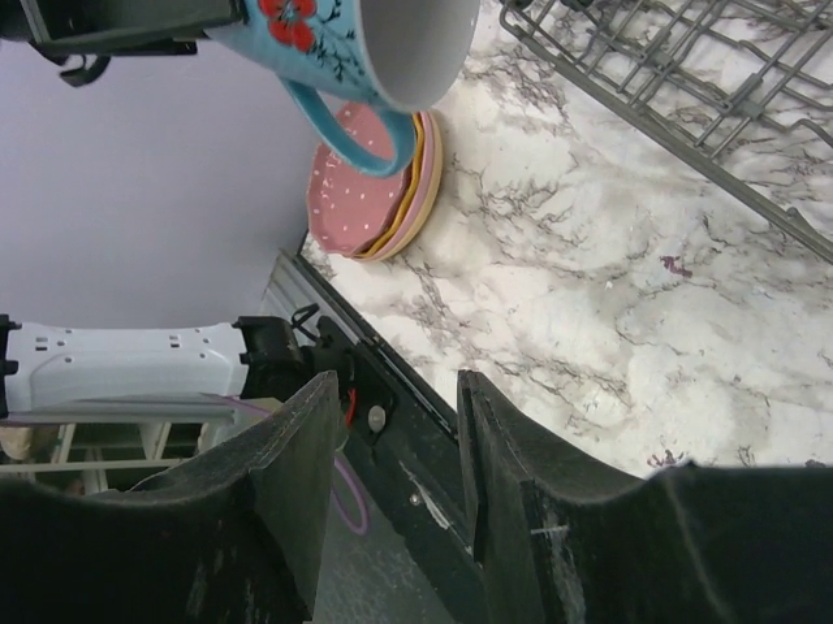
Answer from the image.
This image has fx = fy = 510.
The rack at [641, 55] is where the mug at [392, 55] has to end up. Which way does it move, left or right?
right
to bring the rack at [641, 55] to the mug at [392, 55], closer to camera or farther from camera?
closer
